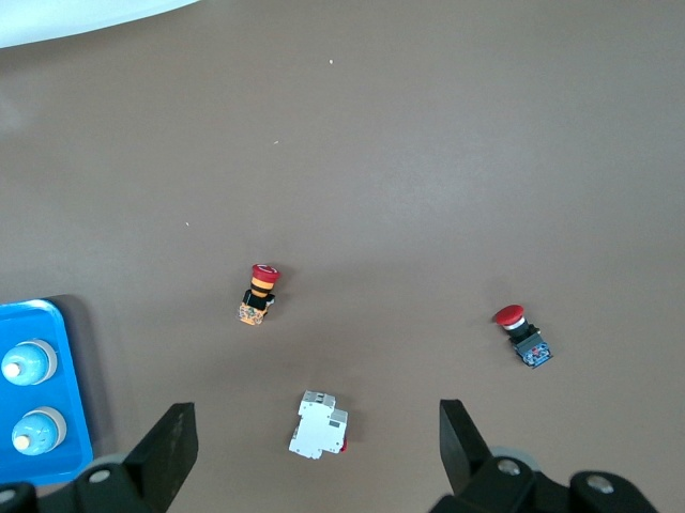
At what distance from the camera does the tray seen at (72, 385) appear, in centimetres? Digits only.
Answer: 56.7
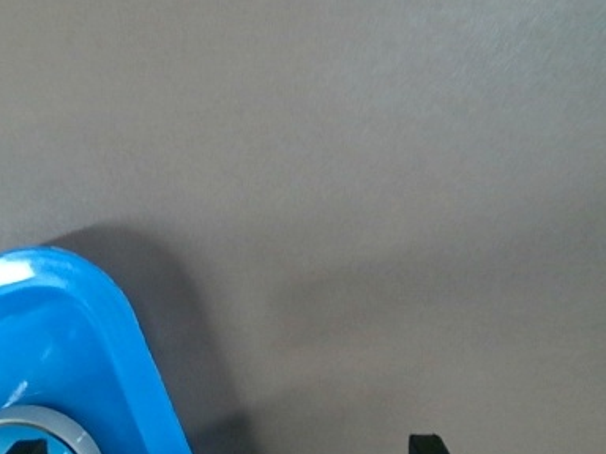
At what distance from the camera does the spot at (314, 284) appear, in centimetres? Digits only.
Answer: 23.8
